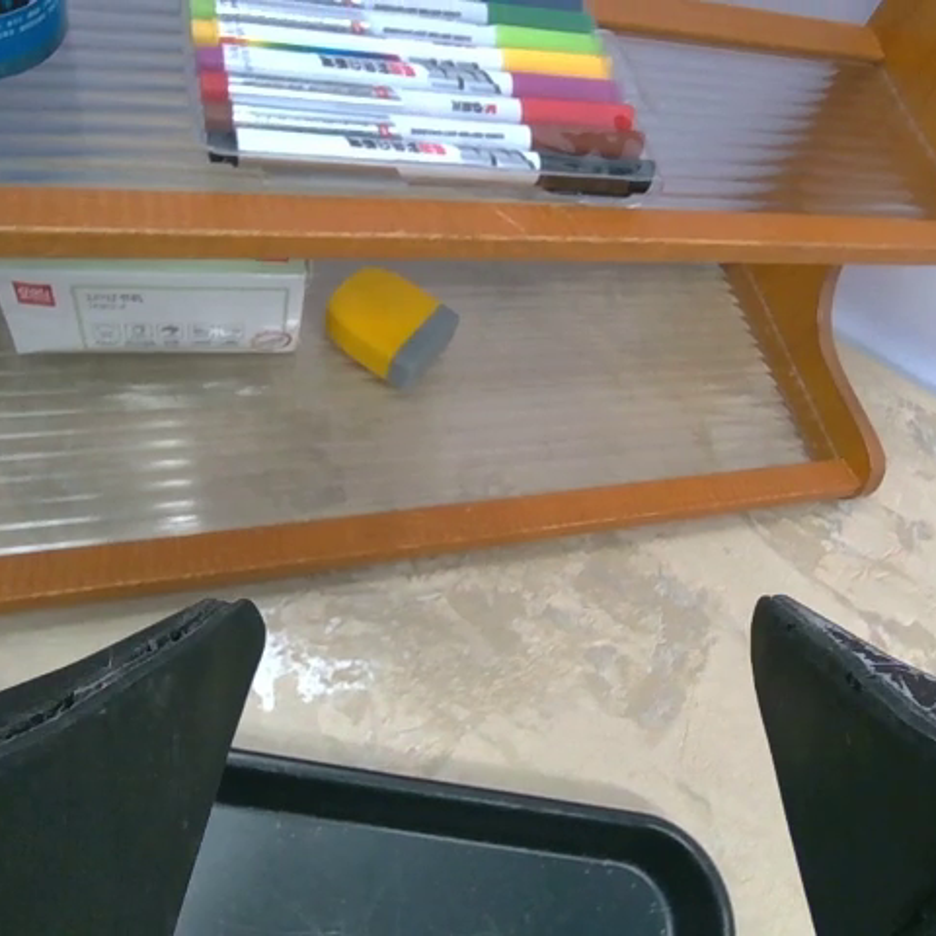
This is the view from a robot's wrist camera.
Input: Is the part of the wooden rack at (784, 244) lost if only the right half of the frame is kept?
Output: no
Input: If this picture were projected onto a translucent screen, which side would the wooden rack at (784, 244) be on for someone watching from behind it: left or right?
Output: left
